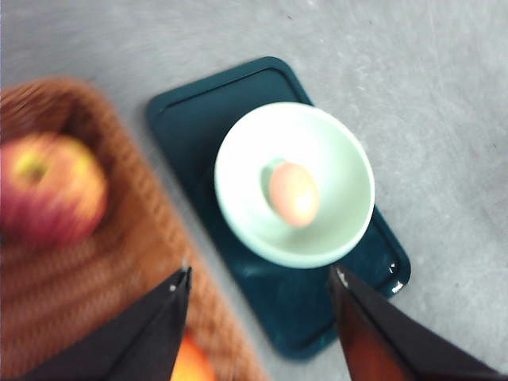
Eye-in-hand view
With x set to the light brown egg at [294, 186]'s center column, would img[:, :x] contain the red-yellow apple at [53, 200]'s center? Yes.
Suppose the red-yellow apple moved straight down the image without any sideways drift. Would it end up in the left half of the frame? Yes.
If this photo were mirrored side-to-side, on which side of centre would the wicker basket at [62, 293] be: right or left? Right.
Which half of the picture would contain the part of the wicker basket at [62, 293], right or left, after a flip that keeps the left and right edges where they are? Left.
To get the red-yellow apple sharp after focusing on the light brown egg at [294, 186], would the focus have to move farther out? No.
